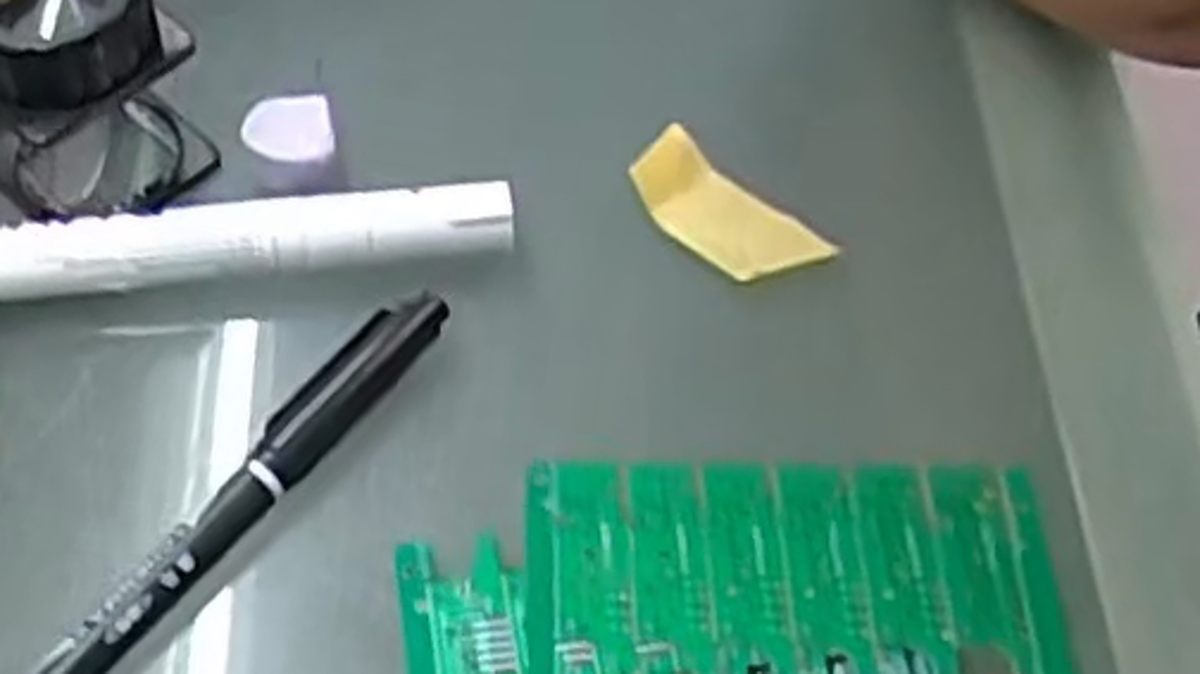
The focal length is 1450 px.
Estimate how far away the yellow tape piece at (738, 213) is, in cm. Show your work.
Edges: (664, 127), (832, 258)
True span ≈ 4.4 cm
Span in pixels = √((832 - 664)² + (258 - 127)²) = 213 px
Depth = focal length × true span / span in pixels = 1450 × 4.4 / 213 = 30.0 cm
